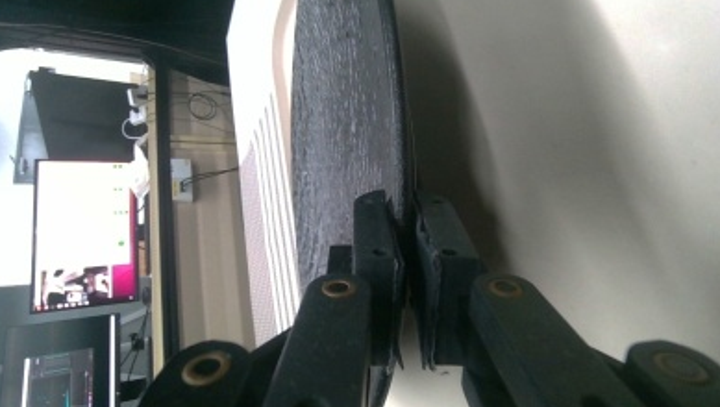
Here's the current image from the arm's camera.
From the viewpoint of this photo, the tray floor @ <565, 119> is 11.2 cm away.
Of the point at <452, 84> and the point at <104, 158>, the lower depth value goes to the point at <452, 84>.
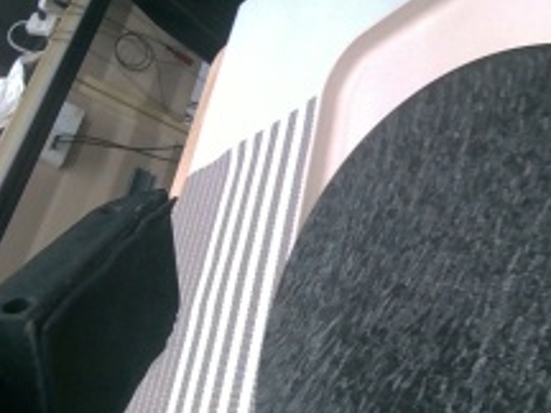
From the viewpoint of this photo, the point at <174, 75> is 178.0 cm away.
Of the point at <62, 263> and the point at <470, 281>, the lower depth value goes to the point at <62, 263>.
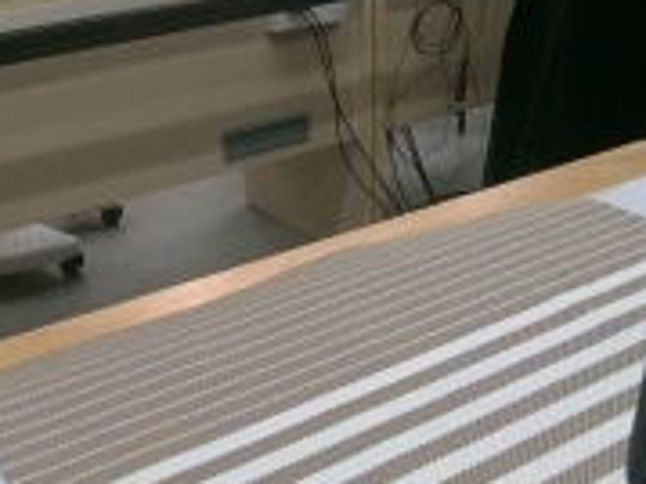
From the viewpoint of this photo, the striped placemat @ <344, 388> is 39.3 cm away.
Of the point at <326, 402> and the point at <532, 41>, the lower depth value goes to the point at <326, 402>.
